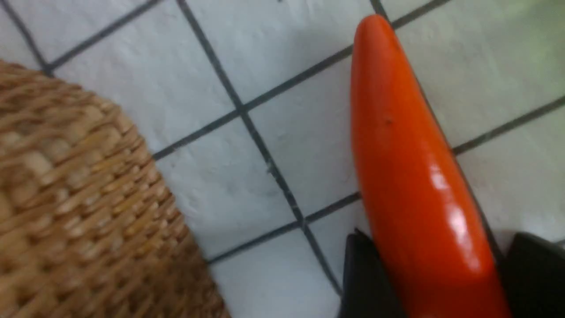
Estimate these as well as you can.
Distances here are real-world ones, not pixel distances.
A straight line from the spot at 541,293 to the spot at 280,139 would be 7.9 centimetres long.
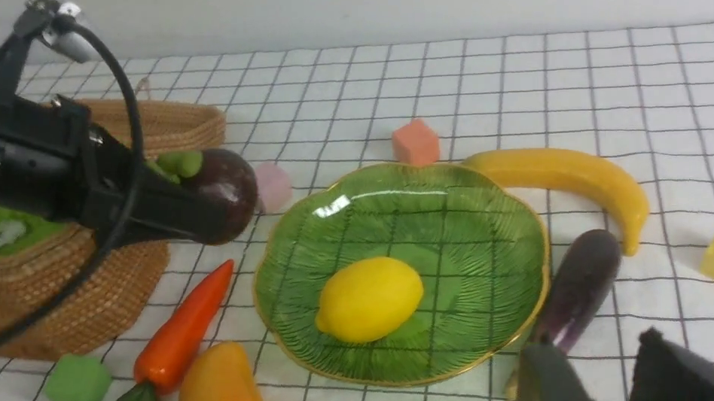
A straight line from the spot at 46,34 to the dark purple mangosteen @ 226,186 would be 13.7 centimetres long.
